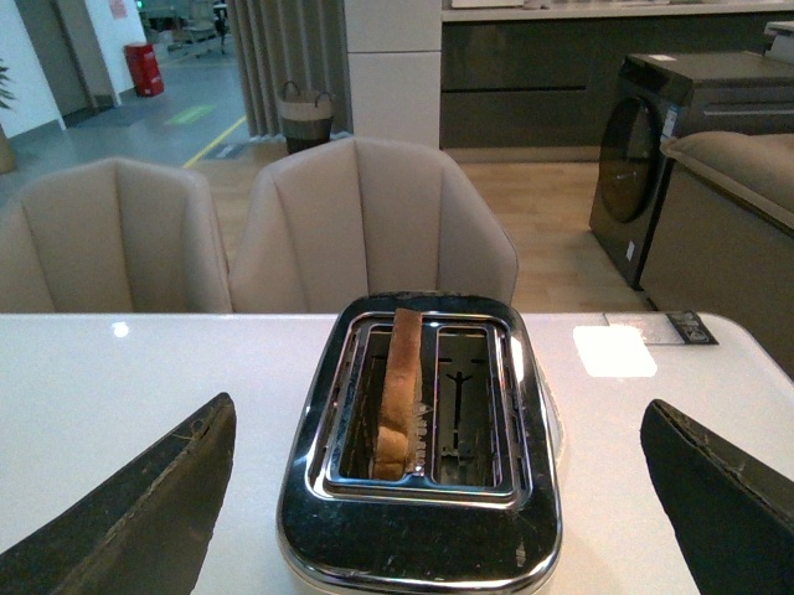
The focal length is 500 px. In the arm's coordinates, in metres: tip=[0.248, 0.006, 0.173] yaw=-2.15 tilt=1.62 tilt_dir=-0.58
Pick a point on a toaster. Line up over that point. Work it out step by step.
Toaster: at (421, 497)
Going straight down, the gripper lands: below the image
Error right in the image: about 0.000 m
Error up in the image: about 0.104 m
Image right, in the arm's axes = (cos(yaw), sin(yaw)) = (cos(-2.15), sin(-2.15)) = (-0.547, -0.837)
Image up, in the arm's axes = (-sin(yaw), cos(yaw)) = (0.837, -0.547)
Move = error right * image right + error up * image up = 0.000 * (-0.547, -0.837) + 0.104 * (0.837, -0.547) = (0.087, -0.057) m
New position = tip + move = (0.248, 0.006) + (0.087, -0.057) = (0.335, -0.051) m
Length of the move = sqrt(0.087^2 + (-0.057)^2) = 0.104 m
Lined up already (within 0.02 m)? 0.104 >= 0.02, so no
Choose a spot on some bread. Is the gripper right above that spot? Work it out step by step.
Bread: at (401, 389)
Going straight down, the gripper lands: below the image
Error right in the image: about -0.009 m
Error up in the image: about 0.155 m
Image right, in the arm's axes = (cos(yaw), sin(yaw)) = (cos(-2.15), sin(-2.15)) = (-0.547, -0.837)
Image up, in the arm's axes = (-sin(yaw), cos(yaw)) = (0.837, -0.547)
Move = error right * image right + error up * image up = -0.009 * (-0.547, -0.837) + 0.155 * (0.837, -0.547) = (0.135, -0.077) m
New position = tip + move = (0.248, 0.006) + (0.135, -0.077) = (0.383, -0.071) m
Length of the move = sqrt(0.135^2 + (-0.077)^2) = 0.155 m
Lined up (within 0.02 m)? 0.155 >= 0.02, so no
